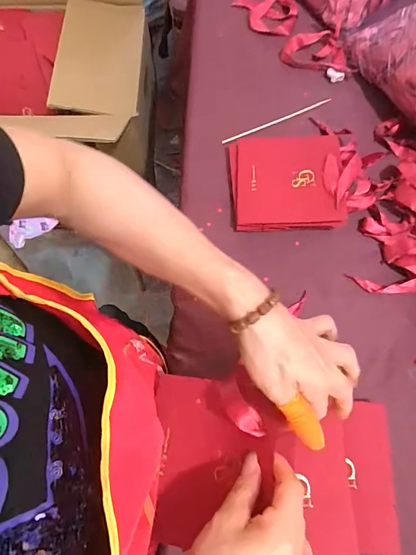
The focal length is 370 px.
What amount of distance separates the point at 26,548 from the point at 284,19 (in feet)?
2.617

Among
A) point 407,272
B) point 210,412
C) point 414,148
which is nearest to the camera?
point 210,412

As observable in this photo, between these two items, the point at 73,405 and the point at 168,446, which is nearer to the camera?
the point at 73,405

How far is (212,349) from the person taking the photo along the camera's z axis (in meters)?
0.443

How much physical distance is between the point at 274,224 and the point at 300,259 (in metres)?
0.059

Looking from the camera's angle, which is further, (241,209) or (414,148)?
(414,148)

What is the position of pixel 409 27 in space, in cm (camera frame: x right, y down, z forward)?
(29.2, -36.4, 53.8)

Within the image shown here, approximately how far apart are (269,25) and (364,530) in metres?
0.759

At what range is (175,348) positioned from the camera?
448 millimetres

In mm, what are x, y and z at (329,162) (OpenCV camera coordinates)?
(165, -156, 503)

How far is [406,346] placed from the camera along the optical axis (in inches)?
17.68

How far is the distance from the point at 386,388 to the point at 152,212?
1.120 ft

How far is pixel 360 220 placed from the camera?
0.511 metres

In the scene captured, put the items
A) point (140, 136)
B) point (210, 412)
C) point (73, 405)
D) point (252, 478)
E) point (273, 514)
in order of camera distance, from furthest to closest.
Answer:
point (140, 136) → point (210, 412) → point (252, 478) → point (273, 514) → point (73, 405)

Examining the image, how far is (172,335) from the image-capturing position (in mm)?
455

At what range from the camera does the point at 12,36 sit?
0.985 meters

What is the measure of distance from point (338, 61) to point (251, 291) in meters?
0.557

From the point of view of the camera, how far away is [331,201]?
0.475 m

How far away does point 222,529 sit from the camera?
245 millimetres

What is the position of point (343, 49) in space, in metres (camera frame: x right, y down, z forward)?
(0.232, -0.392, 0.637)

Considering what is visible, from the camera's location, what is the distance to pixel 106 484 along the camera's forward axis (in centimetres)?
16.6

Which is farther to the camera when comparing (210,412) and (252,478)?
(210,412)

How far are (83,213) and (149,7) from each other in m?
1.299
